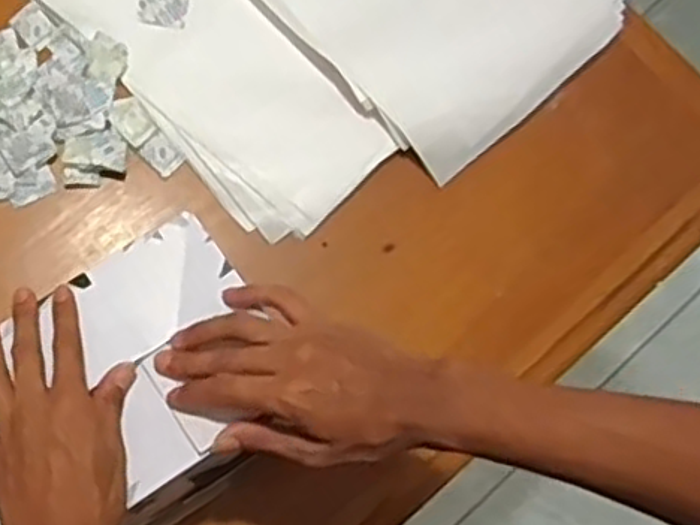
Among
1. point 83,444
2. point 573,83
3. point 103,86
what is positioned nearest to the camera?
point 83,444

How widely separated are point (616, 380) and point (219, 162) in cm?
110.6

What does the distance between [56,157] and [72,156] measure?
0.54 inches

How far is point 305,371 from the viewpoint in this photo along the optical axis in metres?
0.540

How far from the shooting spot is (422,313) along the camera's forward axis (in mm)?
770

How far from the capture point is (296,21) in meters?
0.774

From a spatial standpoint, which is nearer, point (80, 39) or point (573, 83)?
point (80, 39)

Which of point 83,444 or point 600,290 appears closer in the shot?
point 83,444

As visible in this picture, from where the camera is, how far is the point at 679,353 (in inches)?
65.77

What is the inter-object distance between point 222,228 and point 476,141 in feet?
0.707

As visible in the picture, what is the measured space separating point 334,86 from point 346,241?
0.131 metres

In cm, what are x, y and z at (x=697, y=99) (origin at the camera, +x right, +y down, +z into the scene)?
(28.8, -13.9, 85.9)

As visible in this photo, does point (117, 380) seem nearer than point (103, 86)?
Yes

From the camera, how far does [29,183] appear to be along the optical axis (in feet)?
2.342

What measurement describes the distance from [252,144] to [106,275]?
0.200 m

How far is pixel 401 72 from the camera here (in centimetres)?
77.4

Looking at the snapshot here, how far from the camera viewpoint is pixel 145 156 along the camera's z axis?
0.741m

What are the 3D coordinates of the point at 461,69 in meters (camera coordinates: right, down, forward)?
(0.087, -0.157, 0.782)

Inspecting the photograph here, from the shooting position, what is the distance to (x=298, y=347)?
21.69 inches

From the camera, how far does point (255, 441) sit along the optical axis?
55.8 cm

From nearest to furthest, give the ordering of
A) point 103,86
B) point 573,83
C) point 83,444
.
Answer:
1. point 83,444
2. point 103,86
3. point 573,83

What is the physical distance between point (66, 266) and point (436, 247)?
30.0 centimetres

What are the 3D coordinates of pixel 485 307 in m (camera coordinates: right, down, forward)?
(0.104, 0.036, 0.779)
